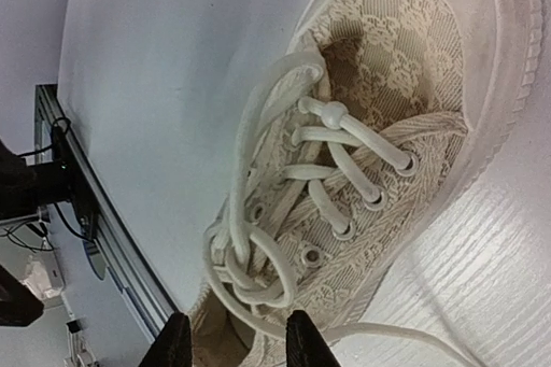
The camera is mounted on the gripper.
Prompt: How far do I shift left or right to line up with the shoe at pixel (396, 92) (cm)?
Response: right 5.6cm

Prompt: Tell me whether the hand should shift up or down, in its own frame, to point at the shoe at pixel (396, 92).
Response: up

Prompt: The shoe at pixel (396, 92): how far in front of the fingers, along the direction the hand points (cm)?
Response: 6.1cm

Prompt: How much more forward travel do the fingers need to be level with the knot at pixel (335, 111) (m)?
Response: 0.052m

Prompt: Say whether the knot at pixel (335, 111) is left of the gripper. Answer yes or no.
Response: no

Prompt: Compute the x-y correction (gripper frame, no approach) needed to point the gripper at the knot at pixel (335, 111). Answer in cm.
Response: right 3.0cm; up 4.2cm

